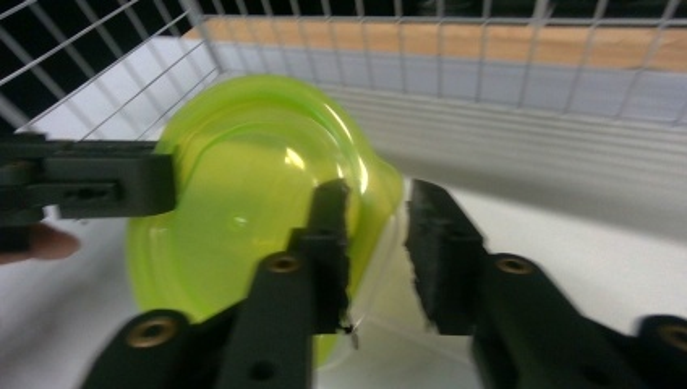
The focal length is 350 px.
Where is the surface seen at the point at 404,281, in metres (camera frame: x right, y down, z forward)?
(0.028, 0.040, 0.163)

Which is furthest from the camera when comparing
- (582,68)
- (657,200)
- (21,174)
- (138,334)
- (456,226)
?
(582,68)

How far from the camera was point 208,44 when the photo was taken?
0.320m

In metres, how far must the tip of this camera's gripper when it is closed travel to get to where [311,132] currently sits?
0.046

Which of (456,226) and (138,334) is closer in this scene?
(138,334)

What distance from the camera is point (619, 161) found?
0.588 feet

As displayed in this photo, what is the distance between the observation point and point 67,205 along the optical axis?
0.106m

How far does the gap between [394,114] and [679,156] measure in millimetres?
152

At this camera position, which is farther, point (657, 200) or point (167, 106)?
point (167, 106)

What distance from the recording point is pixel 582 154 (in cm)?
18.7

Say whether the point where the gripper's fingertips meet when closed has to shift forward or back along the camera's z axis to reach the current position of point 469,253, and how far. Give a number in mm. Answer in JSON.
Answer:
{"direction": "back", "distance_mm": 38}

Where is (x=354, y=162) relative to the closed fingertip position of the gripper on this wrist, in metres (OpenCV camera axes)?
(-0.005, -0.018, 0.016)

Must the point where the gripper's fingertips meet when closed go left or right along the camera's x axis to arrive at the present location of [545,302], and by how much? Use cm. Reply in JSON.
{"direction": "right", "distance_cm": 2.6}

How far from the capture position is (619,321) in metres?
0.134

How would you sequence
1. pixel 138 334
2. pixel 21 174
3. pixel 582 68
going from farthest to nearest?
1. pixel 582 68
2. pixel 21 174
3. pixel 138 334

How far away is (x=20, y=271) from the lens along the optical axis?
0.238 meters

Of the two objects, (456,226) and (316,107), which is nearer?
(456,226)

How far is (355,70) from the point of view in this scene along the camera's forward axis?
288 millimetres

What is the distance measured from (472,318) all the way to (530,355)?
0.028 meters

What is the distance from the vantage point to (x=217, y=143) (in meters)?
0.147

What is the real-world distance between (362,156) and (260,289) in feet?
0.248

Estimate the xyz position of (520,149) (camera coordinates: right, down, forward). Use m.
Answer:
(0.100, -0.025, 0.198)

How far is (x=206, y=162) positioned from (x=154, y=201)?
30mm

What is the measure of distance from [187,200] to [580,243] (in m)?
0.171

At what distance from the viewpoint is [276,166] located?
0.139 meters

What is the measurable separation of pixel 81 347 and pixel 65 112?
30.3 cm

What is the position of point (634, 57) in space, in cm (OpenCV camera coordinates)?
(21.9, -10.3, 26.2)
